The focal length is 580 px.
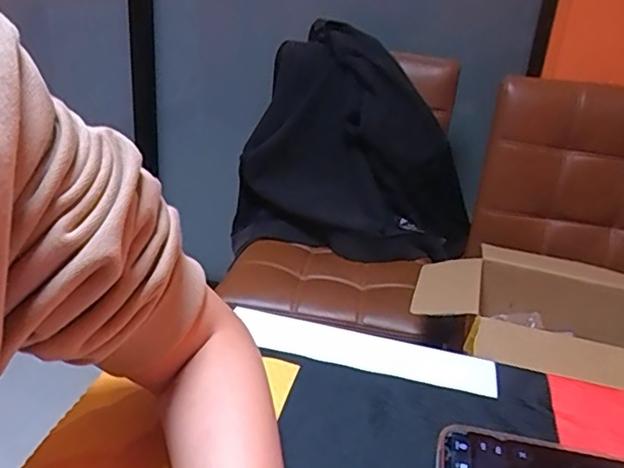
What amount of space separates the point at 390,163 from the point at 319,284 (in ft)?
1.097

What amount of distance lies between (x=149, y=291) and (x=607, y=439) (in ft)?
0.999

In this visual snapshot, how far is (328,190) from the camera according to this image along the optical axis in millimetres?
1293

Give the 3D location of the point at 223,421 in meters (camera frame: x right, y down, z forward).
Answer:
(-0.042, 0.089, 0.276)

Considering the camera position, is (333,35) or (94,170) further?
(333,35)

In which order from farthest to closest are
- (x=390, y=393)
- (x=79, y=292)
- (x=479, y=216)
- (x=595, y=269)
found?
1. (x=479, y=216)
2. (x=595, y=269)
3. (x=390, y=393)
4. (x=79, y=292)

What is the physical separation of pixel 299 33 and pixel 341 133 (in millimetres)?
330

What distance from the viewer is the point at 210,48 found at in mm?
1717

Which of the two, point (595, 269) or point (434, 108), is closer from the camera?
point (595, 269)

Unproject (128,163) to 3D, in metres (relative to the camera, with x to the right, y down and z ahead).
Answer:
(-0.084, -0.032, 0.264)

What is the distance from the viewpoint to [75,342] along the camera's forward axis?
0.857 feet

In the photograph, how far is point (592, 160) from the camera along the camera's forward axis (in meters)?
1.122

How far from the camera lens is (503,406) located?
396 mm

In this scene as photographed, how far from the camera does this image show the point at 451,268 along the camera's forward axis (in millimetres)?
1027

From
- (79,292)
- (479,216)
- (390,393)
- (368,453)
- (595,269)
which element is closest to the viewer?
(79,292)

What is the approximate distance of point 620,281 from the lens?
3.308 feet

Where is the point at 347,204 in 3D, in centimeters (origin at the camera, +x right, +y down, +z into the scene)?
(7.9, -6.7, 130.4)

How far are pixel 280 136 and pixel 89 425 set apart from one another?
3.500 feet

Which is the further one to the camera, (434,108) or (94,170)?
(434,108)

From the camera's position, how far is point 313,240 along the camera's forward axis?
132.8 cm

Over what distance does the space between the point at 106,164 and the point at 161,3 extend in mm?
1773

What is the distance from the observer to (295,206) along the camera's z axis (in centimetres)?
130.4

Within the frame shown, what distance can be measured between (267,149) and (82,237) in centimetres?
114.3
